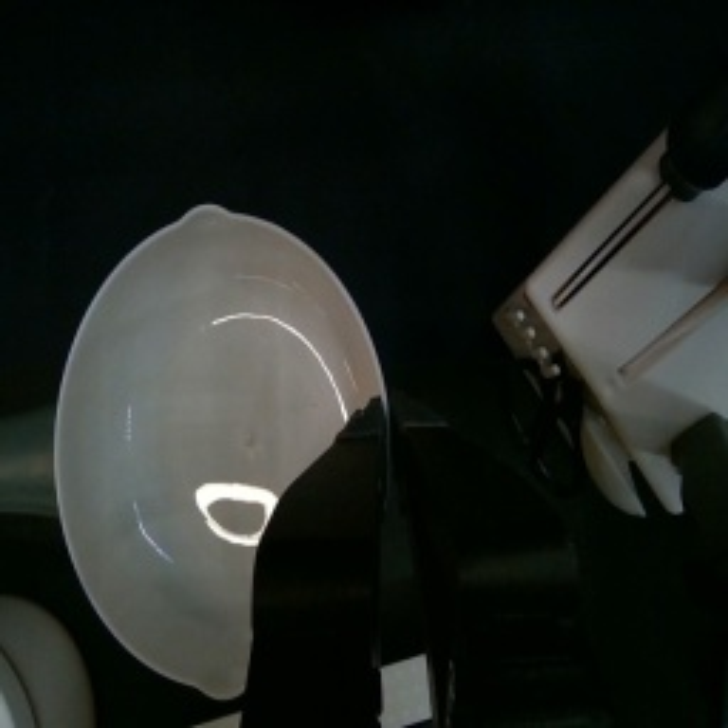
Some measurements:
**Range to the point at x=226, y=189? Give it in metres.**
0.251

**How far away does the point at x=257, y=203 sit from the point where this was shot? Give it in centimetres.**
24.9

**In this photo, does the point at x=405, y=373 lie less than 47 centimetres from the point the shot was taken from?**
Yes

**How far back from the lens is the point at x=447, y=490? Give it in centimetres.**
8.6

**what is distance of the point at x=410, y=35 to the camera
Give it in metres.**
0.264

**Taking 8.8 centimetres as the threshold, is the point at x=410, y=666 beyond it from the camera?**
Yes

